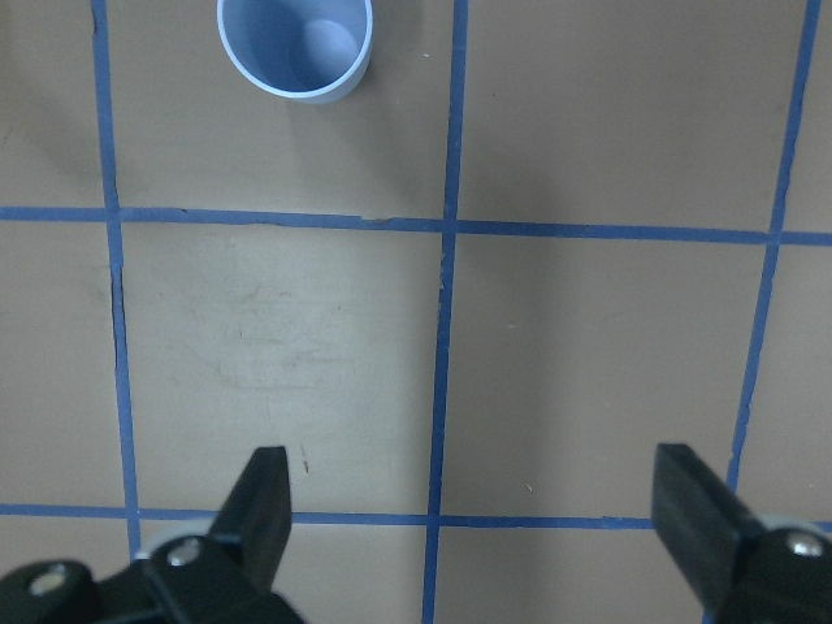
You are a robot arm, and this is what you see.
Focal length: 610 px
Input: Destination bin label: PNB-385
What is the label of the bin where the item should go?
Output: The destination bin label is PNB-385.
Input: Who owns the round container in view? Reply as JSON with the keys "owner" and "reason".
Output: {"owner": null, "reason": "The photo doesn't show who owns it, so I can't tell."}
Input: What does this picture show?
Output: A light blue cup sits near the top edge of a tan surface marked with a grid of blue lines, with two dark gripper fingers at the bottom corners.
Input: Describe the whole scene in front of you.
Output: You are looking down at a scuffed tan surface divided by blue lines into a grid. An open, light blue cup is partly cut off by the top edge of the view, left of centre. Your two black gripper fingers are open at the lower left and lower right, with nothing held between them.
Input: State the distance between the gripper fingertips and the cup located at (295, 44). I need it in inches. Return JSON.
Output: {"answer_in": 13.6}
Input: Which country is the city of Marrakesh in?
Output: Morocco
